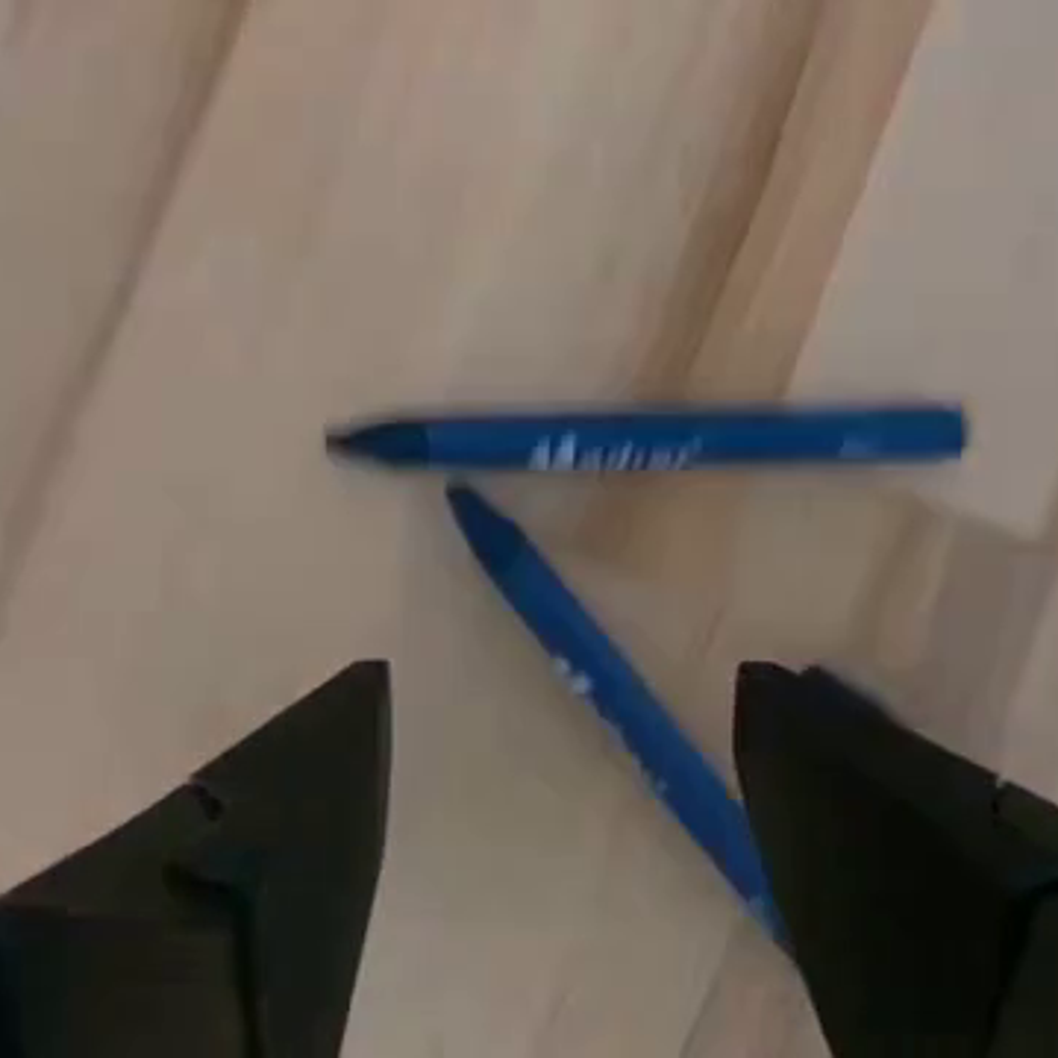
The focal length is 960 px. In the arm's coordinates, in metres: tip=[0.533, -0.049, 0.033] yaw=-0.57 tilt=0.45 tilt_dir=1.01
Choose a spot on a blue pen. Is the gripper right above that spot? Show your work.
Blue pen: at (645, 439)
Where the gripper would land: (558, 681)
Gap right in the image ≈ 0.013 m
Gap up in the image ≈ 0.034 m
Image right, in the arm's axes = (cos(yaw), sin(yaw)) = (cos(-0.57), sin(-0.57)) = (0.842, -0.540)
Image up, in the arm's axes = (-sin(yaw), cos(yaw)) = (0.540, 0.842)
Move = gap right · image right + gap up · image up = 0.013 · (0.842, -0.540) + 0.034 · (0.540, 0.842) = (0.029, 0.022) m
New position = tip + move = (0.533, -0.049) + (0.029, 0.022) = (0.562, -0.027) m
Length of the move = √(0.029² + 0.022²) = 0.036 m
Lined up (within 0.02 m)? 0.036 ≥ 0.02, so no
